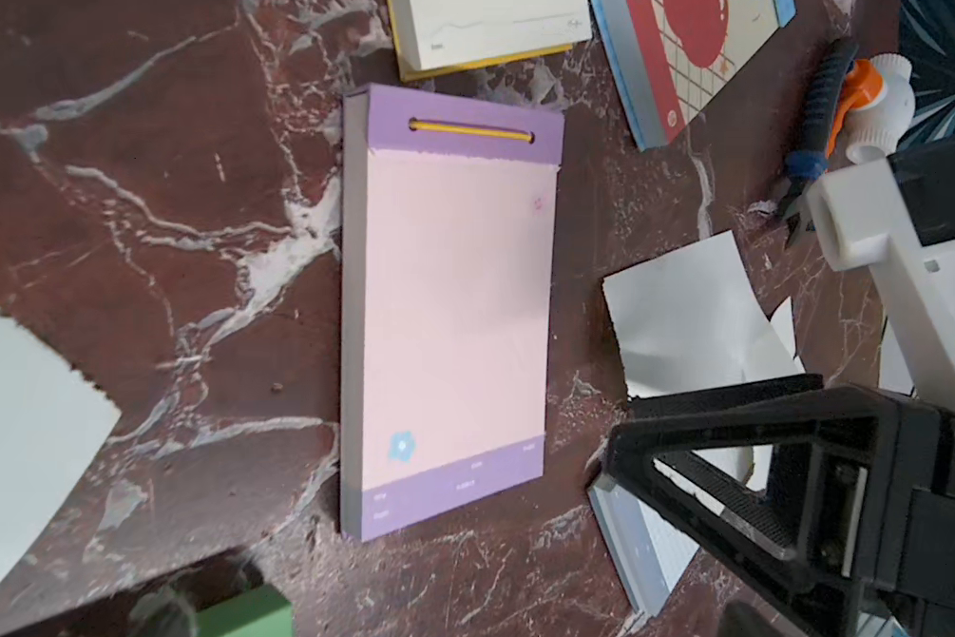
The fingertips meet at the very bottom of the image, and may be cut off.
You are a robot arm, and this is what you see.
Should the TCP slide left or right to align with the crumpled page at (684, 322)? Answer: Right.
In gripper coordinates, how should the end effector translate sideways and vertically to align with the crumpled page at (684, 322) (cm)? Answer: 12.4 cm right, 8.8 cm down.
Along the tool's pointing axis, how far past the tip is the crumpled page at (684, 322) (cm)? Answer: About 22.7 cm.
